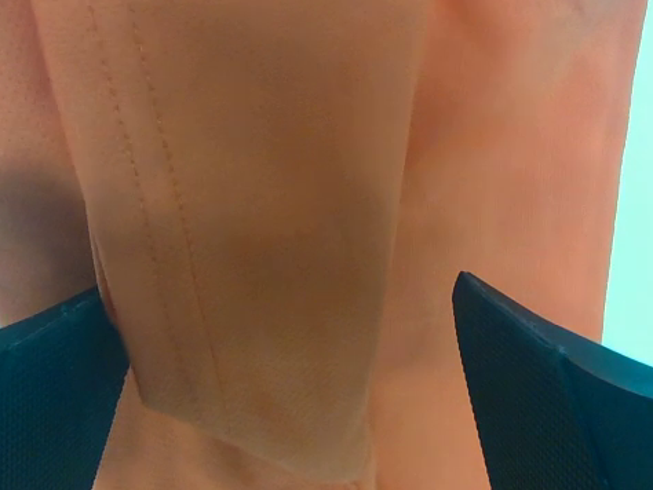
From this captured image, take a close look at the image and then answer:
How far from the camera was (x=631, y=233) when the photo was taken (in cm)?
20.8

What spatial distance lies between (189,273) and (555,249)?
0.128m

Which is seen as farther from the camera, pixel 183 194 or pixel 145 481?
pixel 145 481

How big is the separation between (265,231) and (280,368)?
0.035 m

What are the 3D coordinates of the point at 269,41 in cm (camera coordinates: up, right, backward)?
(4.8, -1.3, -12.5)

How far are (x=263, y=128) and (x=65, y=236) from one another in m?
0.051

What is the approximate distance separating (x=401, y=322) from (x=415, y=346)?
0.011 m

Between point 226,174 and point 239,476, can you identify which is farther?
point 239,476

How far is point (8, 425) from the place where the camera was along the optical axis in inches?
3.35

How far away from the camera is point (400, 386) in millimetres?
186

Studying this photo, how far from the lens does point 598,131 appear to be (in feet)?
0.609

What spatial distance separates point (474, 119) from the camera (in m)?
0.162

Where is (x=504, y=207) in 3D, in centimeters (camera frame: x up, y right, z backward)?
(1.2, 5.8, -17.6)

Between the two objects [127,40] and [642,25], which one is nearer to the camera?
[127,40]

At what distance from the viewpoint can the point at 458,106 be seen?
15.9cm

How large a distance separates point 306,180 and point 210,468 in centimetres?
9.6

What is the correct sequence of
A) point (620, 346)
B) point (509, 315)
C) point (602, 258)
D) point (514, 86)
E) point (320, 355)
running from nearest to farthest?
point (509, 315) < point (320, 355) < point (514, 86) < point (602, 258) < point (620, 346)

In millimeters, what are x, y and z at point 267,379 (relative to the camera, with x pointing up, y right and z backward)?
(-34, -15, -137)

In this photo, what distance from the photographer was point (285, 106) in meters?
0.131

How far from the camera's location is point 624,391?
2.80 inches

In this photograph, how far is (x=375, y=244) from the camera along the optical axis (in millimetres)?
150

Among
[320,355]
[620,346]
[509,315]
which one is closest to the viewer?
[509,315]
